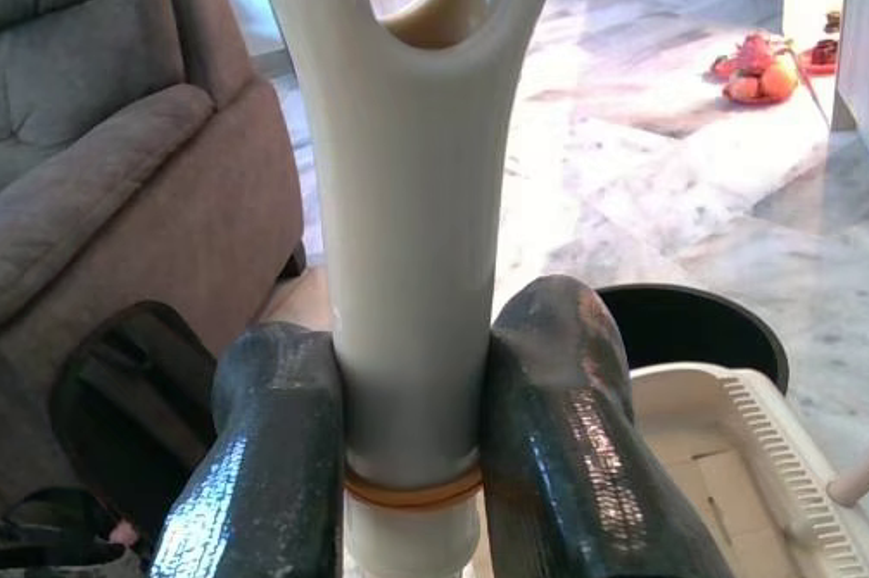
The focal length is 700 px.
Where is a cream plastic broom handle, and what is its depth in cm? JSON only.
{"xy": [408, 94], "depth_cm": 6.5}
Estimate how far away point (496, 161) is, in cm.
7.8
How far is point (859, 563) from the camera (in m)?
0.44
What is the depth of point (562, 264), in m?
1.34
